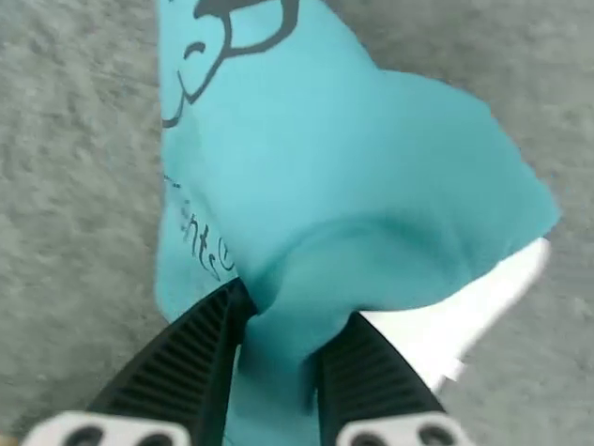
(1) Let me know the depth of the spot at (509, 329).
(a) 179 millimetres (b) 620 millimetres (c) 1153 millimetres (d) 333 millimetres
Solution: d
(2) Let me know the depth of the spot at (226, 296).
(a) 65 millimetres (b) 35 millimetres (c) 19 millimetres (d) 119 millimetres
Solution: d
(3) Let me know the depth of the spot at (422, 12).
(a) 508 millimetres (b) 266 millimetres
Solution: b
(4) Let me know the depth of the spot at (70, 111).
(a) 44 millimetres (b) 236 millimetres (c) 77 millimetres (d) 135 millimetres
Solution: b
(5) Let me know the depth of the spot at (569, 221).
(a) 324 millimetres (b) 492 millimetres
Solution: a
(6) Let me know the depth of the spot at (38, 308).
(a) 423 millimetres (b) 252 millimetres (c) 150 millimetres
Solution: b
